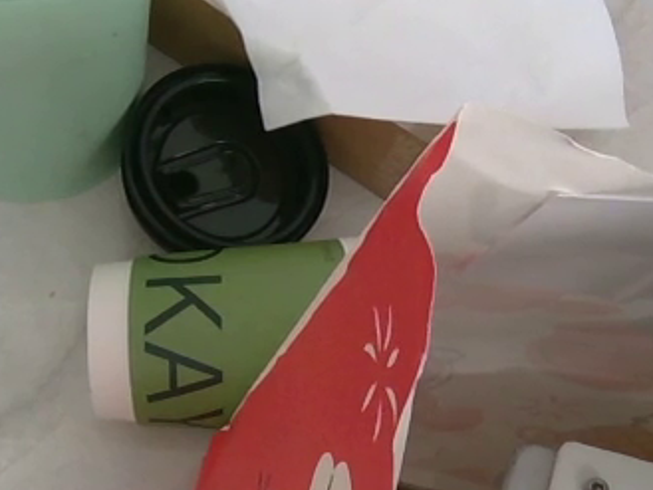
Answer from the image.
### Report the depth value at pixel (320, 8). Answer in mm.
about 372 millimeters

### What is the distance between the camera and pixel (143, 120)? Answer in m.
about 0.341 meters

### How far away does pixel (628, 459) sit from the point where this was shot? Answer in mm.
about 173 millimeters

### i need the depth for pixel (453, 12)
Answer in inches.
about 15.5 inches

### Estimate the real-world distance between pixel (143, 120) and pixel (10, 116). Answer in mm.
about 57 millimeters

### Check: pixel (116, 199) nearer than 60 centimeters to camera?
yes

